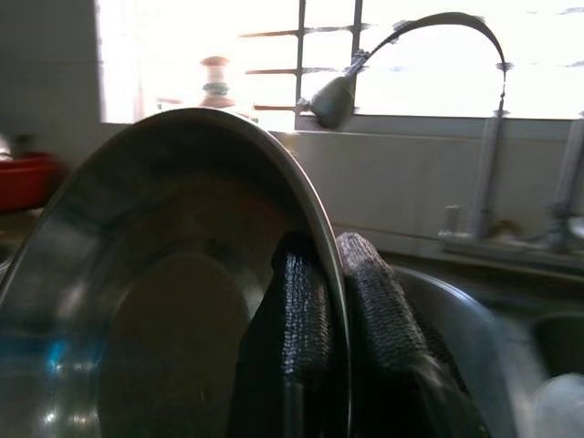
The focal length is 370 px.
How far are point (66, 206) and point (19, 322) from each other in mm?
54

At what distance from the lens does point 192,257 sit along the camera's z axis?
6.36 inches

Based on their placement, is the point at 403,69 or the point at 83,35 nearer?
the point at 403,69

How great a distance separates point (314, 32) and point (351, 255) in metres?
0.685

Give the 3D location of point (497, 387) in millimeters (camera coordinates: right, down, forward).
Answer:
(182, 154, 326)

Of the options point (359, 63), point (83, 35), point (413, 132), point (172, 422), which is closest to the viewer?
point (172, 422)

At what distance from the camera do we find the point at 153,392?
0.147 m

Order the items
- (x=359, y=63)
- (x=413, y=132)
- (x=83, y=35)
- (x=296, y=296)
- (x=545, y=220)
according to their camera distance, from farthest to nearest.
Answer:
(x=83, y=35), (x=413, y=132), (x=545, y=220), (x=359, y=63), (x=296, y=296)

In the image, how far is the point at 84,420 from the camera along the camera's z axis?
6.17 inches

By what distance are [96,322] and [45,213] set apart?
5.5 centimetres

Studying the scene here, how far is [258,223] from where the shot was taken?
142 millimetres

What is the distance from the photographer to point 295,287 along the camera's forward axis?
0.069 metres

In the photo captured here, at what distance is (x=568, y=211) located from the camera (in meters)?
0.406

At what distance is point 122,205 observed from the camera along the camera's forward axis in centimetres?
16.6

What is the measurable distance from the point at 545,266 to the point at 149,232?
0.437m

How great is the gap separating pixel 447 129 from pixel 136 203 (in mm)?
536

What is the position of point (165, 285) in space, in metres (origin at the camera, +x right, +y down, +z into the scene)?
(-0.056, 0.032, 0.164)

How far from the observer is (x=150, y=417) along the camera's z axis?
0.143 m

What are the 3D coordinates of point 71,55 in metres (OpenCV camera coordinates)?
(-0.499, -0.359, 0.832)

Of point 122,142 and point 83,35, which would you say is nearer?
point 122,142

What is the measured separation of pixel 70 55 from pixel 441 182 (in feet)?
2.746

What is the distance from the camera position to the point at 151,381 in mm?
149

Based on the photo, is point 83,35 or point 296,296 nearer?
point 296,296
